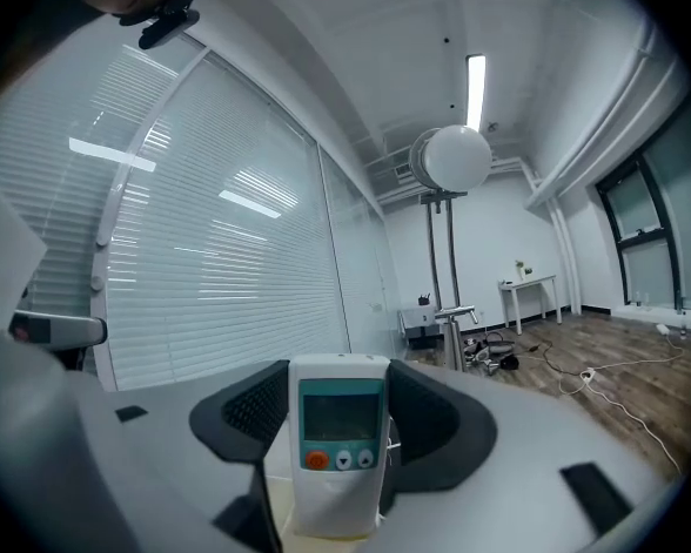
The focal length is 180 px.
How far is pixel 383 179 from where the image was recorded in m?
3.242

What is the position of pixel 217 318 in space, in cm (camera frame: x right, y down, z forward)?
(-38.5, 12.9, 46.0)

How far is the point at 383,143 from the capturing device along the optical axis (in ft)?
8.185

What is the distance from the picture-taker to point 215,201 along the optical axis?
50.9 cm

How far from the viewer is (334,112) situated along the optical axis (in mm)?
1887

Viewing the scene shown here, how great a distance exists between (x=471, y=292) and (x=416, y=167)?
3406mm

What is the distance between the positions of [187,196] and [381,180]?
3.514m

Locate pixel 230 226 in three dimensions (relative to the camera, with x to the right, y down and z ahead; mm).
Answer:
(-409, -182, 556)

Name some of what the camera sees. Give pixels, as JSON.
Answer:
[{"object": "remote control", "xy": [337, 449]}]

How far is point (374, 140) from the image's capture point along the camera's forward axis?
2.451 meters

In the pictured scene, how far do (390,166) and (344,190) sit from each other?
6.559 feet

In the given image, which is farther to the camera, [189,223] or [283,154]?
[283,154]

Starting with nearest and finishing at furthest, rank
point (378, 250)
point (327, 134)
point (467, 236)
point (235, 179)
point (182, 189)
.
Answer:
point (182, 189) → point (235, 179) → point (327, 134) → point (378, 250) → point (467, 236)

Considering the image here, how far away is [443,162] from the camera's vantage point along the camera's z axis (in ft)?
0.347

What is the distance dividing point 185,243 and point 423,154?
1.972ft

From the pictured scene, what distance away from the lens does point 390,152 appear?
2.741 m

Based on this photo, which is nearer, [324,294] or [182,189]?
[182,189]

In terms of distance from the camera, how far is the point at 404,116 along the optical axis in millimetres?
2016
